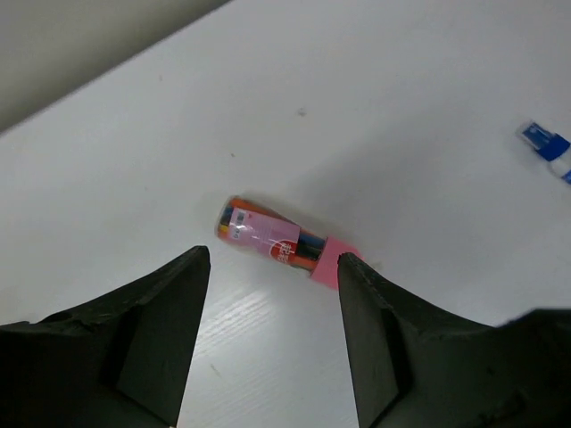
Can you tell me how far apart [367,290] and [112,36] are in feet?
1.218

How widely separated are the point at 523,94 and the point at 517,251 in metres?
0.160

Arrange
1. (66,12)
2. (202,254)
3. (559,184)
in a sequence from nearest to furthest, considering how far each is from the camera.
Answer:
(202,254)
(66,12)
(559,184)

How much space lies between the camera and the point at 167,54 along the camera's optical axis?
14.31 inches

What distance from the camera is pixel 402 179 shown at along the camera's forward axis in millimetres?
345

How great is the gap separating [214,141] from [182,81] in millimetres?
73

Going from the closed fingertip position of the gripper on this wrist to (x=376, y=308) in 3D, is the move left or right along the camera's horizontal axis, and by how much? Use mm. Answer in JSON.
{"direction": "right", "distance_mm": 28}

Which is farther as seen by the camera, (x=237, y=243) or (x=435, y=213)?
(x=435, y=213)

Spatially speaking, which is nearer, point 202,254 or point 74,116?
point 202,254

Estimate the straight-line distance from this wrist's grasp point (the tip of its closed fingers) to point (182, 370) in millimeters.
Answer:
56

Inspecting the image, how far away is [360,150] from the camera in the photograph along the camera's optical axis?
0.349 metres

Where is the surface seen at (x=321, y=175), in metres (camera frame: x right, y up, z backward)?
(0.036, 0.042, -0.347)

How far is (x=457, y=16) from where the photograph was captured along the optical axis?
14.24 inches

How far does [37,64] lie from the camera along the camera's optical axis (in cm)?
32.4

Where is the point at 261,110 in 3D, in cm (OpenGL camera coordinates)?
(-2.4, 10.9, -35.5)

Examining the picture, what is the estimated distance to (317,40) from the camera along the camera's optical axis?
1.187 ft

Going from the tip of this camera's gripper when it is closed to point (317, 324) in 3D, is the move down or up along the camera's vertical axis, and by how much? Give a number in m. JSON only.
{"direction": "down", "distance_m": 0.085}

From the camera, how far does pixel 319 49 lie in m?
0.361

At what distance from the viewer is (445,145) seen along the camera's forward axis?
0.348 m

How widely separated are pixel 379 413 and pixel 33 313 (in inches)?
14.80

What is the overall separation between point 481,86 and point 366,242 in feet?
0.652

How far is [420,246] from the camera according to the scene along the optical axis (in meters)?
0.338

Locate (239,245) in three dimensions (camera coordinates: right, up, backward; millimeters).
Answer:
(-40, -25, -308)

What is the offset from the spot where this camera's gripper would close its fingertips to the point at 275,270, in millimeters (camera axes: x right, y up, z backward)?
(-4, -35, -189)

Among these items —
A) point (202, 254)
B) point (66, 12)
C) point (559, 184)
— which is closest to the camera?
point (202, 254)

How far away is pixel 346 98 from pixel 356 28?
78 mm
